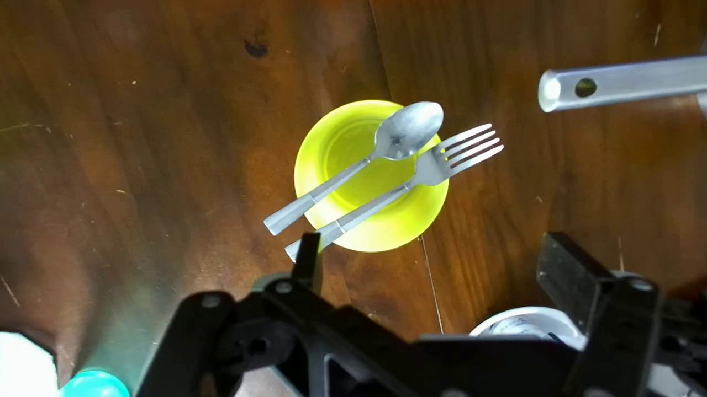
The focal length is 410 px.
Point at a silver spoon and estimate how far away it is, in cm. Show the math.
Pixel: (409, 128)
Opposite edges: (267, 228), (441, 107)
Size in the image = √((441 − 267)² + (228 − 107)²) = 212 px
True size ≈ 15.8 cm
Depth = focal length × true size ÷ size in the image = 410 × 15.8 ÷ 212 = 30.6 cm
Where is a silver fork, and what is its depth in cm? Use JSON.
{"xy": [445, 160], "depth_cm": 29.7}
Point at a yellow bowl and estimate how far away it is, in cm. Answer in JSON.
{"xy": [337, 144], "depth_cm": 35.2}
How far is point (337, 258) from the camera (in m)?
0.39
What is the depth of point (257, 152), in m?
0.36
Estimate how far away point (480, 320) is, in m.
0.41
